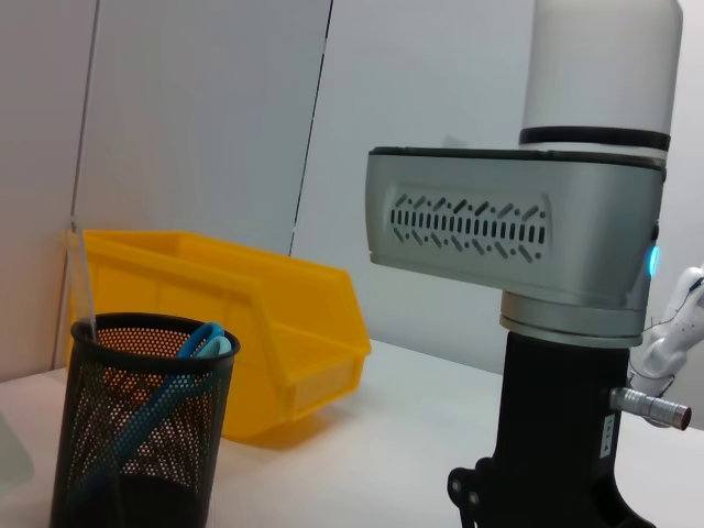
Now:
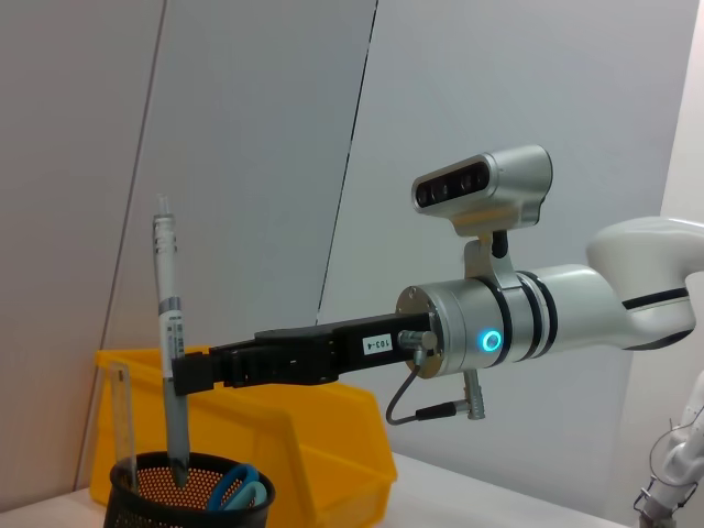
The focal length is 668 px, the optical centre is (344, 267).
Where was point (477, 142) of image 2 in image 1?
[459, 22]
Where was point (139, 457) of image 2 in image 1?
[99, 315]
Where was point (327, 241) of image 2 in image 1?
[304, 132]
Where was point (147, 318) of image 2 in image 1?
[116, 201]
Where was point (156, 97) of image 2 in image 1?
out of view
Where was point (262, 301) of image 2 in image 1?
[237, 191]
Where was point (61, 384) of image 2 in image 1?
[29, 264]
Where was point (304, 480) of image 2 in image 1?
[274, 346]
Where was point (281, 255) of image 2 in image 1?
[255, 144]
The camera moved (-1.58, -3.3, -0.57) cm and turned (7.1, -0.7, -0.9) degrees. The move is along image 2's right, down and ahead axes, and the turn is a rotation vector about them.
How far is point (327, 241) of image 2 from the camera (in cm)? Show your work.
Same point in image 1: (304, 132)
Lens distortion: small
Without the rotation = (304, 132) rotated by (-7.1, 0.7, 0.9) degrees = (314, 216)
Shift in y = 216 - 241 = -25 px
Pixels from centre = 216 - 267 = -51 px
Depth = (focal length * move down - pixels from centre * move ahead) / shift = (668 * (-3.3) - (-51) * (-0.57)) / (-25) = (-2204.4 - 29.07) / (-25) = -2233.47 / (-25) = 89.3 cm
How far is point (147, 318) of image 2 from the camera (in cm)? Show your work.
Same point in image 1: (116, 201)
Lens distortion: small
Without the rotation = (116, 201) rotated by (-7.1, 0.7, 0.9) degrees = (127, 281)
Shift in y = 281 - 318 = -37 px
Pixels from centre = 281 - 267 = 14 px
Depth = (focal length * move down - pixels from centre * move ahead) / shift = (668 * (-3.3) - 14 * (-0.57)) / (-37) = (-2204.4 - (-7.98)) / (-37) = -2196.42 / (-37) = 59.4 cm
